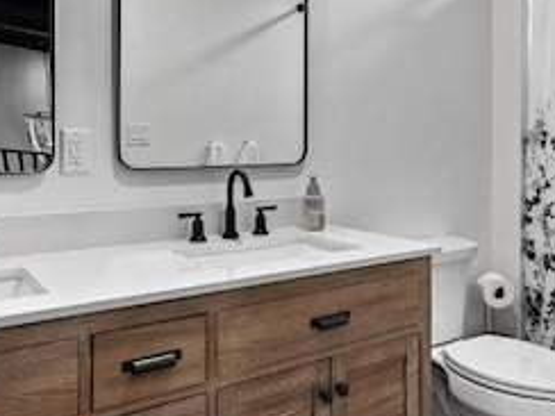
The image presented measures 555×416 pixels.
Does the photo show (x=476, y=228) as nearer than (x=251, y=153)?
No

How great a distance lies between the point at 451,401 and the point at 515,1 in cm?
164

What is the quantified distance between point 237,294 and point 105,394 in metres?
0.31

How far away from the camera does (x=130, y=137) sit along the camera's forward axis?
65.7 inches

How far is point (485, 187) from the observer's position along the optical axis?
2.60m

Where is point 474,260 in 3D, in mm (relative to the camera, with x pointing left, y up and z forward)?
(-844, -212, 2540)

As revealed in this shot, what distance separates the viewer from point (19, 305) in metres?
1.09

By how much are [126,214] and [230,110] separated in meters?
0.44

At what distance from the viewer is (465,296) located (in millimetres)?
2376

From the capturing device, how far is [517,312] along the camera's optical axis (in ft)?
8.48

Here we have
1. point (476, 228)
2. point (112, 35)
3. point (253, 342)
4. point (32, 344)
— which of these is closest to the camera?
point (32, 344)

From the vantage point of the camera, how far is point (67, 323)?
113 cm

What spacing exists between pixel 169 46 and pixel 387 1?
907mm

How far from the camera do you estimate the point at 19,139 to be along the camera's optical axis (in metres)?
1.52

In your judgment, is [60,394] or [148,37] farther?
[148,37]

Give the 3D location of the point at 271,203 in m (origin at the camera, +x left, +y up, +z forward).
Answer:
(0.01, 0.02, 1.94)

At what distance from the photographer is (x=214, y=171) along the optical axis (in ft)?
6.04

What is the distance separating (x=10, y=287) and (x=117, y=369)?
1.22 feet

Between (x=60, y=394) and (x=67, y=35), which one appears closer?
(x=60, y=394)

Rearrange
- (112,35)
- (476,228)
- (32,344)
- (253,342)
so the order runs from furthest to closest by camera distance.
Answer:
(476,228) > (112,35) > (253,342) > (32,344)

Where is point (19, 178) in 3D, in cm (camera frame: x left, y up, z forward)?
(62, 8, 153)

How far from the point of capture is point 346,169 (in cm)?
212

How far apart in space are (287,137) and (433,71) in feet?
2.57
